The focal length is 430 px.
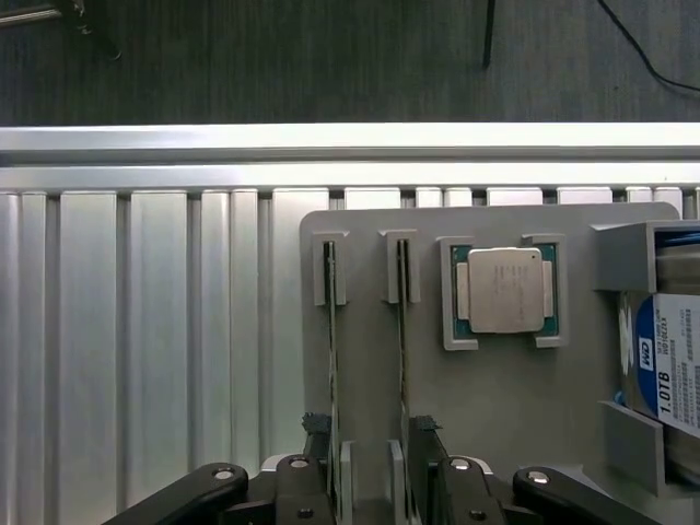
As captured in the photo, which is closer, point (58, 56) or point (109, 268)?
point (109, 268)

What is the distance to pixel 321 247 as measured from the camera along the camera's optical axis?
0.692ft

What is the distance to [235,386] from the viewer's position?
0.238 metres

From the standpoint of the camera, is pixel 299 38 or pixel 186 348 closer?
pixel 186 348

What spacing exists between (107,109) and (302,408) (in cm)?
112.3

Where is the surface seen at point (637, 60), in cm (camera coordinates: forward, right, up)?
(112.0, 75.8, 54.5)

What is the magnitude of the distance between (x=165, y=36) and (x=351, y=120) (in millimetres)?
521

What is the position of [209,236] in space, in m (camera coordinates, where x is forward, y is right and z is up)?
(0.241, -0.078, 0.017)

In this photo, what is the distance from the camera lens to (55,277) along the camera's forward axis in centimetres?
23.9

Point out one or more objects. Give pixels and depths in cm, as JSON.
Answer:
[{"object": "blue label", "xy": [666, 372], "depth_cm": 19.2}, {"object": "square silver processor", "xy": [505, 290], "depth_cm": 21.8}, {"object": "grey holder", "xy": [492, 416], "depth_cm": 22.9}]

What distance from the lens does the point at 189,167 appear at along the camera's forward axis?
0.789 ft

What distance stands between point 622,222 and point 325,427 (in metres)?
0.204

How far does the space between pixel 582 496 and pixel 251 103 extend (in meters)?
1.132

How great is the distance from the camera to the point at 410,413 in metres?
0.228

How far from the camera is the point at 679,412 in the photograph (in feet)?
0.607

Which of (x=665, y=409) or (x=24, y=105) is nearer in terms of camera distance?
(x=665, y=409)

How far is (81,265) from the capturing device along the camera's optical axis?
0.238 metres

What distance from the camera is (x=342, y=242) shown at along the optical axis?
0.212 meters
